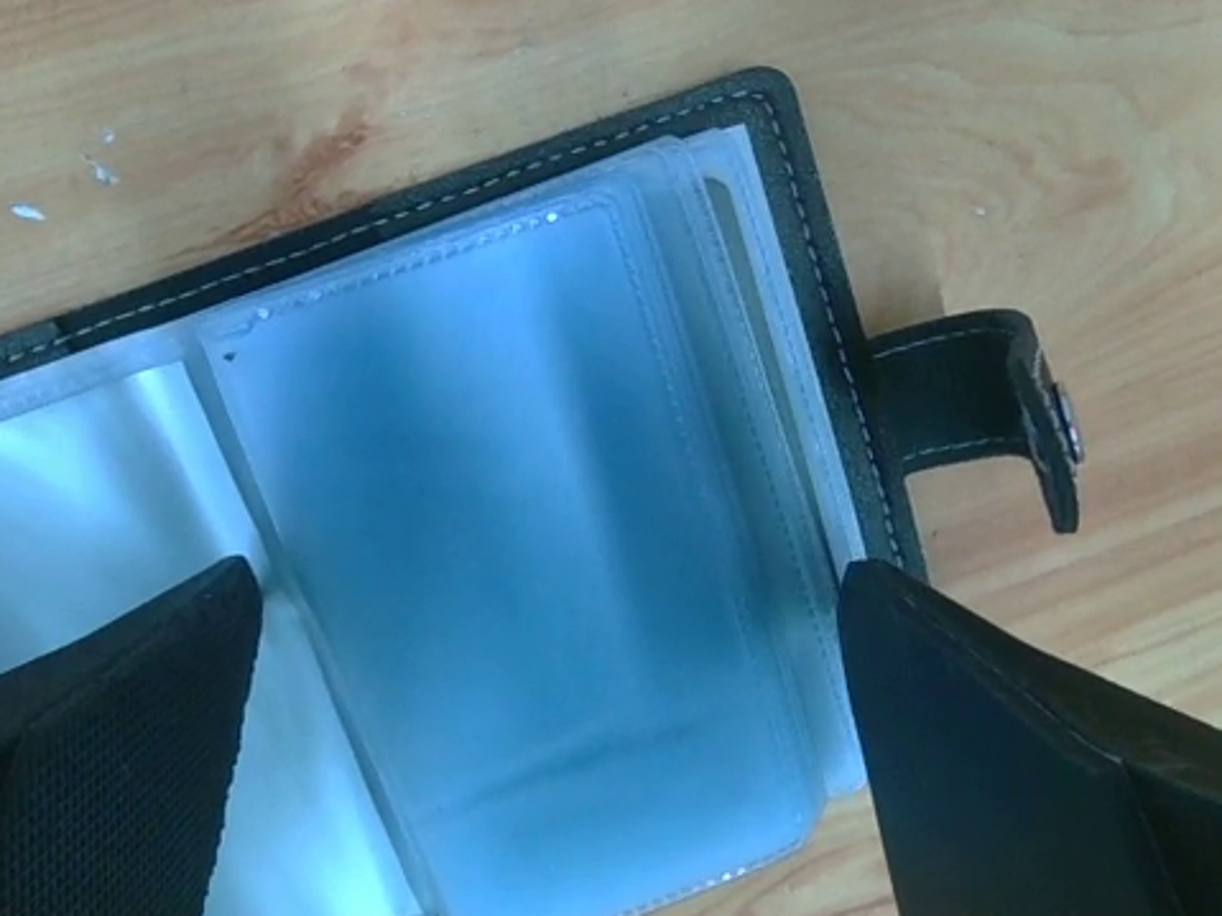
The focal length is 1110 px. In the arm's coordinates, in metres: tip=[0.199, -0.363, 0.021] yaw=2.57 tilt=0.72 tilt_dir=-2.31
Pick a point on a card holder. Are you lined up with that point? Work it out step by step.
Card holder: pixel (529, 414)
Spot straight below the gripper: (555, 582)
Offset right in the image ≈ -0.004 m
Offset up in the image ≈ 0.023 m
Image right, in the arm's axes = (cos(yaw), sin(yaw)) = (cos(2.57), sin(2.57)) = (-0.841, 0.541)
Image up, in the arm's axes = (-sin(yaw), cos(yaw)) = (-0.541, -0.841)
Move = offset right × image right + offset up × image up = -0.004 × (-0.841, 0.541) + 0.023 × (-0.541, -0.841) = (-0.009, -0.022) m
New position = tip + move = (0.199, -0.363) + (-0.009, -0.022) = (0.190, -0.385) m
Length of the move = √((-0.009)² + (-0.022)²) = 0.024 m
Lined up (within 0.02 m)? 0.024 ≥ 0.02, so no
